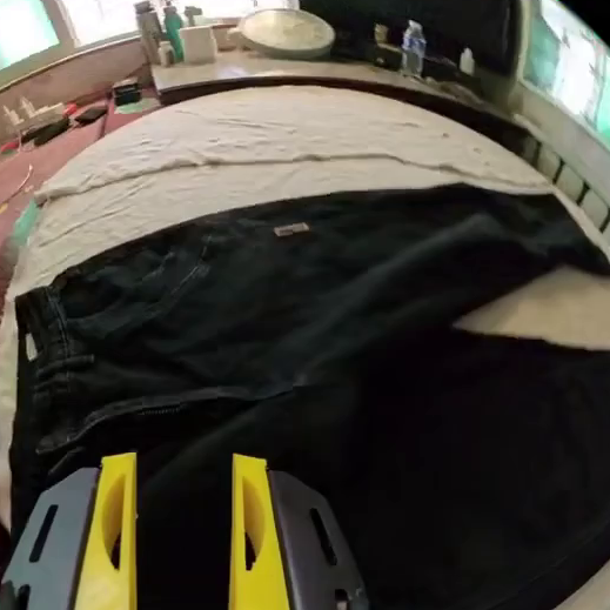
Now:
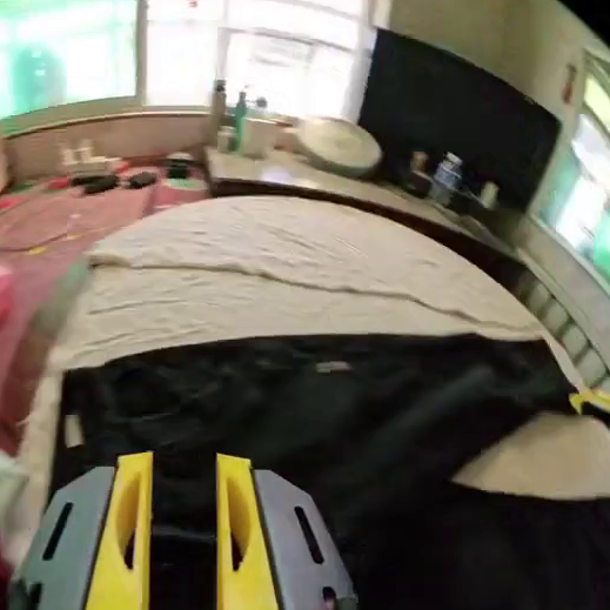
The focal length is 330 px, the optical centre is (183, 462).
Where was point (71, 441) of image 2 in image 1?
[28, 357]
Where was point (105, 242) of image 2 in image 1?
[52, 180]
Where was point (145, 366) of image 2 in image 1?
[88, 270]
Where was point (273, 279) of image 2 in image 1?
[224, 164]
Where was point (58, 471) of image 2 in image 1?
[21, 391]
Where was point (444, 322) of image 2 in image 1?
[430, 176]
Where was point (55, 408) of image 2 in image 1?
[16, 337]
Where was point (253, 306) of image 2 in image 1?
[201, 192]
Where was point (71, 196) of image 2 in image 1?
[25, 152]
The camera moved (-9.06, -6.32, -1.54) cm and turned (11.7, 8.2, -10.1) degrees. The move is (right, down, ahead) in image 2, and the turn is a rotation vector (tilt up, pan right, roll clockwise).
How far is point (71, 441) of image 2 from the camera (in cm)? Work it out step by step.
Same point in image 1: (28, 357)
Lens distortion: too large to triangulate
Estimated depth ≈ 39.3 cm
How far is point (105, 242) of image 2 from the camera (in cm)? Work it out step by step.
Same point in image 1: (52, 180)
Lens distortion: too large to triangulate
Estimated depth ≈ 63.7 cm
